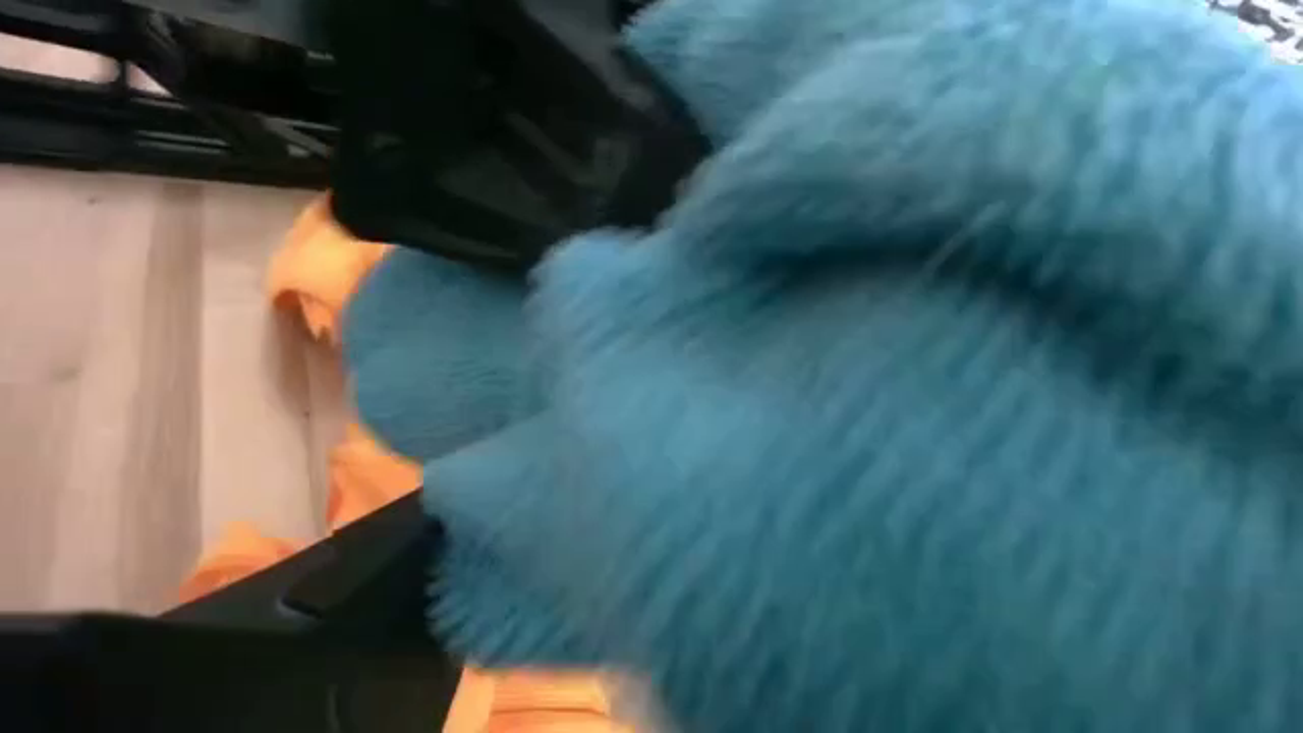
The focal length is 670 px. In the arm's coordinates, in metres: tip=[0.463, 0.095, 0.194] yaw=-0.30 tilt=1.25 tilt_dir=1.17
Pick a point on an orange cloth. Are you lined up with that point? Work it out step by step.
Orange cloth: at (510, 701)
Where the gripper would land if it went straight down: below the image
Gap right in the image ~ -0.015 m
Gap up in the image ~ 0.034 m
Image right, in the arm's axes = (cos(yaw), sin(yaw)) = (cos(-0.30), sin(-0.30)) = (0.955, -0.296)
Image up, in the arm's axes = (-sin(yaw), cos(yaw)) = (0.296, 0.955)
Move = gap right * image right + gap up * image up = -0.015 * (0.955, -0.296) + 0.034 * (0.296, 0.955) = (-0.004, 0.037) m
Target = tip + move = (0.463, 0.095) + (-0.004, 0.037) = (0.459, 0.132) m
Distance to move = sqrt((-0.004)**2 + 0.037**2) = 0.037 m
Lined up (within 0.02 m)? 0.037 >= 0.02, so no
